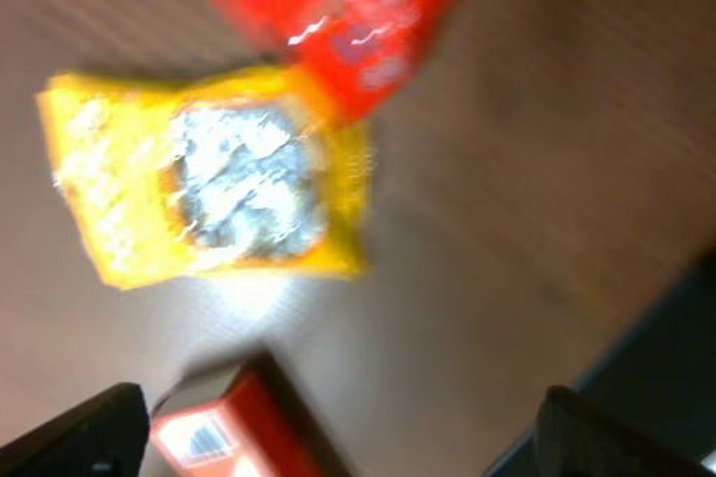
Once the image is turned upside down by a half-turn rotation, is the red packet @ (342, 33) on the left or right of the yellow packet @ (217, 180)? left
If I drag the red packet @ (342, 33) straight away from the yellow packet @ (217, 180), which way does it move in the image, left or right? right
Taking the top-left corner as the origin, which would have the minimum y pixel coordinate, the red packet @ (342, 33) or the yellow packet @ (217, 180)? the red packet
